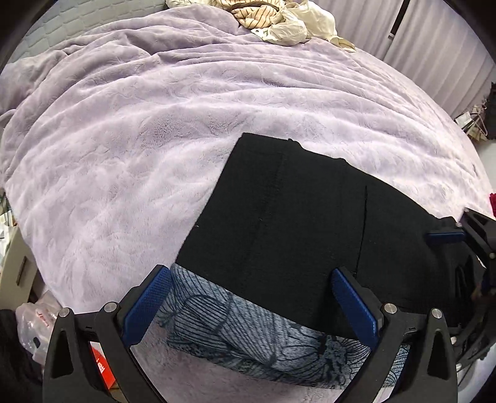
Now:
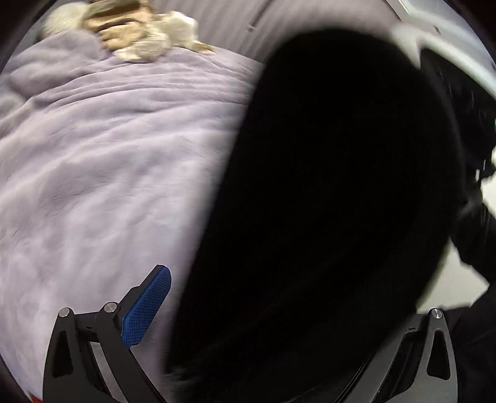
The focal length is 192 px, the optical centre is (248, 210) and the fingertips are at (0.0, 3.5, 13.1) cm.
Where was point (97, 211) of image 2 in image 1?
[196, 156]
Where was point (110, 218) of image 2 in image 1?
[206, 167]
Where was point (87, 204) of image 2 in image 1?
[189, 148]
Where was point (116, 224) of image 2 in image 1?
[209, 174]
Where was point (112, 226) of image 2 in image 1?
[205, 175]
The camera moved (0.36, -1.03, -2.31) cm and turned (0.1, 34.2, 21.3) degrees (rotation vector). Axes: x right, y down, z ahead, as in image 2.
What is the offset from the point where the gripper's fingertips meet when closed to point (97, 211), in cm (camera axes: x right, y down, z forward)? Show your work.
Same point in image 1: (196, 156)
Lens distortion: too large to triangulate
Depth ≈ 11.3 cm
Right of the camera ≈ -11.5 cm
Down from the camera ≈ 0.1 cm
From the fingertips = (right, down, depth) − fingertips = (-11.5, 0.1, 11.3) − (0.0, 3.5, 13.1) = (-11.5, -3.4, -1.8) cm
Is that point where the fingertips would close? no
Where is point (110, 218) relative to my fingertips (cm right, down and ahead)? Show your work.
Same point in image 1: (206, 167)
Lens distortion: too large to triangulate
Depth ≈ 11.6 cm
Right of the camera ≈ -10.3 cm
Down from the camera ≈ 0.6 cm
From the fingertips = (right, down, depth) − fingertips = (-10.3, 0.6, 11.6) − (0.0, 3.5, 13.1) = (-10.3, -2.9, -1.5) cm
Is that point where the fingertips would close? no
